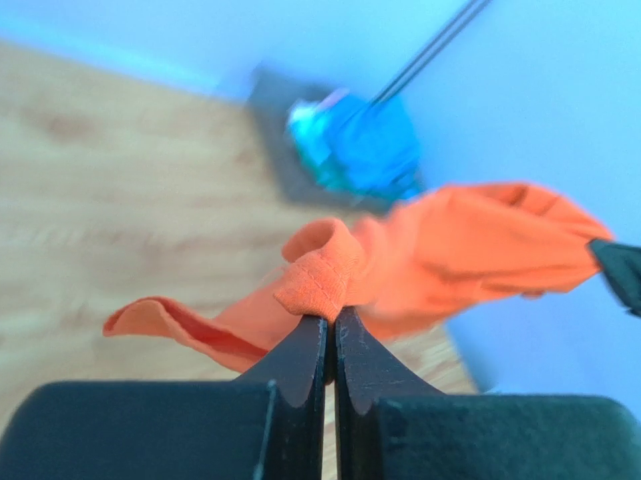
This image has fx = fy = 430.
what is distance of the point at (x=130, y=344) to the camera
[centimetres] approximately 47.8 cm
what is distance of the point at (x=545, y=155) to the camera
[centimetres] approximately 85.5 cm
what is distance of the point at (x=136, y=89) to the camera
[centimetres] approximately 67.7 cm
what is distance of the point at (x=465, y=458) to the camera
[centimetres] approximately 2.9 cm
